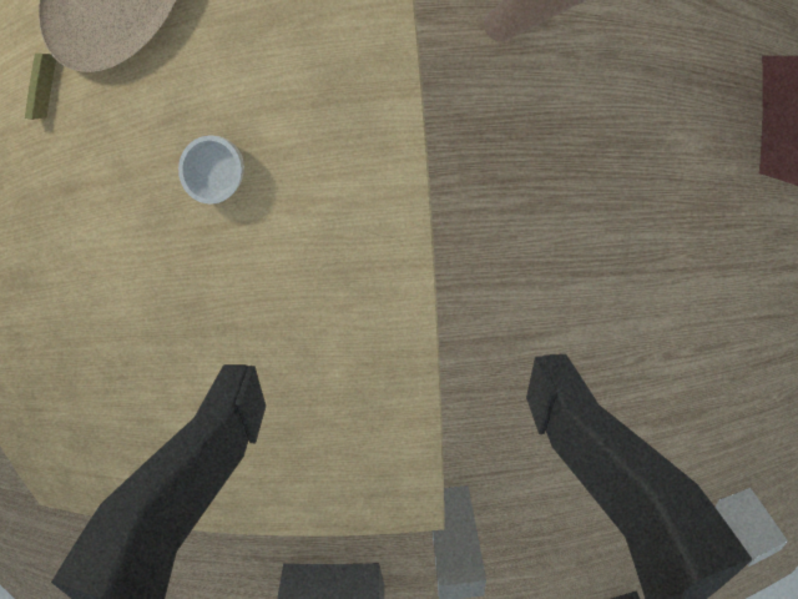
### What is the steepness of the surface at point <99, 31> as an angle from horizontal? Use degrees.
0

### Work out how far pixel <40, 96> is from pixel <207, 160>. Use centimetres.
21.8

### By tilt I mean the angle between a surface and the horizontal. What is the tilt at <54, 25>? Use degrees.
37

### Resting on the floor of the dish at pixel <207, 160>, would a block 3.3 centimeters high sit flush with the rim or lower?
nope

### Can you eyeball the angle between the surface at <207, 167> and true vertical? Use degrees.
90

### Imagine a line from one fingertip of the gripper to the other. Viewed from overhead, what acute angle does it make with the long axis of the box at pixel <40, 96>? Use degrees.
70

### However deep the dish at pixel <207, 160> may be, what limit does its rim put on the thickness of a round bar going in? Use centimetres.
5.3

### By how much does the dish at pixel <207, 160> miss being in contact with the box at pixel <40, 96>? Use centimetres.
19.6

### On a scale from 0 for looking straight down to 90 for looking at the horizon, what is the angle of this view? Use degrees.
25

